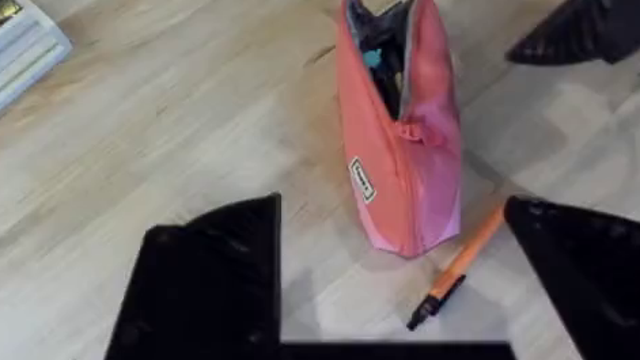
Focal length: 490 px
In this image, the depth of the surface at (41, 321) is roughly 16.3in.
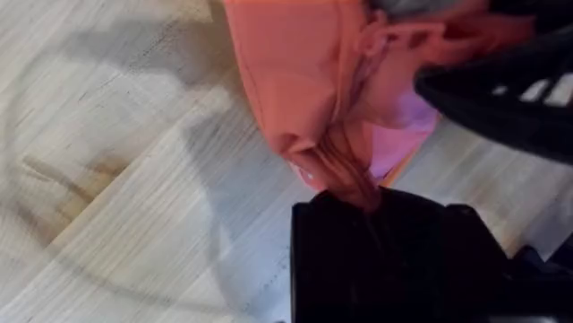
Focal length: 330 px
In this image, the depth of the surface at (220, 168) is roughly 9.1in.
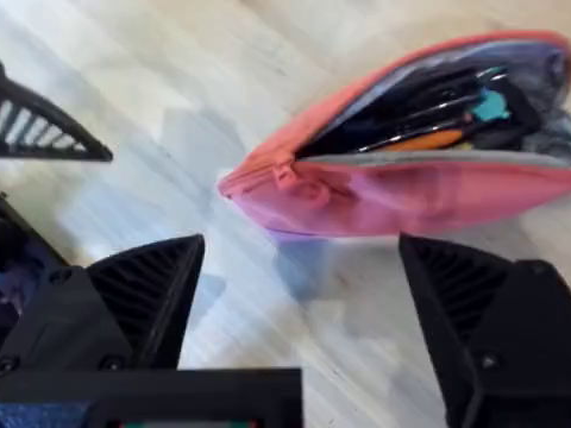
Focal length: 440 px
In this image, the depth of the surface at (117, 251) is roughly 15.8in.
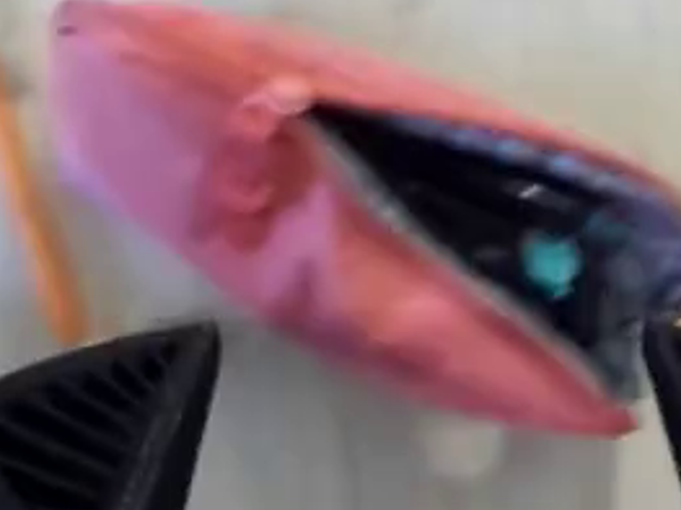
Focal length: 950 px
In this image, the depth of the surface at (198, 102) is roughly 10.9in.
